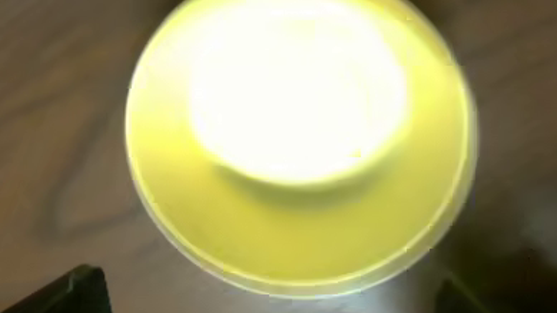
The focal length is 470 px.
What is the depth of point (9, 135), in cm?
22.3
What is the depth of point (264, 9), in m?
0.182
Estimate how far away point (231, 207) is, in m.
0.200
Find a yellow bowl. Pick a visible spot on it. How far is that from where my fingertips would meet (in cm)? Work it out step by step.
Where the fingertips would meet: at (264, 308), depth: about 9.5 cm
Yellow bowl: at (308, 226), depth: about 19.8 cm
Ahead = object depth - fingertip depth = 19.8 - 9.5 = 10.3 cm
Right of the fingertips: about 1.9 cm
Down from the fingertips: about 0.3 cm
Total distance = sqrt(ahead^2 + right^2 + down^2) = sqrt(10.3^2 + 1.9^2 + 0.3^2) = 10.5 cm
